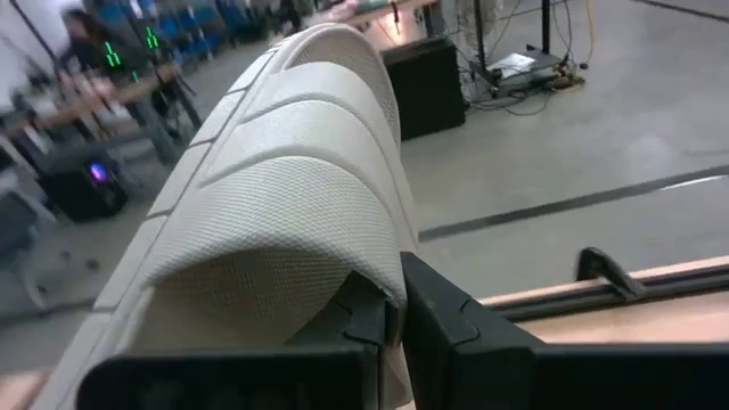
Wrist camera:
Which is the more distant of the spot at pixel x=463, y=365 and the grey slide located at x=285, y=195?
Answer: The grey slide located at x=285, y=195.
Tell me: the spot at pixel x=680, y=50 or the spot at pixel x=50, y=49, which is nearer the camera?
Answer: The spot at pixel x=680, y=50.
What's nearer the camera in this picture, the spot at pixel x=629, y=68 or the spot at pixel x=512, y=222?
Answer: The spot at pixel x=512, y=222.
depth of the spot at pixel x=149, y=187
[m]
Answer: 3.39 m.
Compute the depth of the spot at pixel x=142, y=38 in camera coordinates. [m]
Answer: 3.25 m.
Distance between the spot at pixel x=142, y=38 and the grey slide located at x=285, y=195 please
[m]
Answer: 3.98 m.
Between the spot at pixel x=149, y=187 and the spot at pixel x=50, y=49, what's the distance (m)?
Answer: 1.56 m.
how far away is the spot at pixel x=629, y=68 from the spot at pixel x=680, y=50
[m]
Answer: 0.39 m.
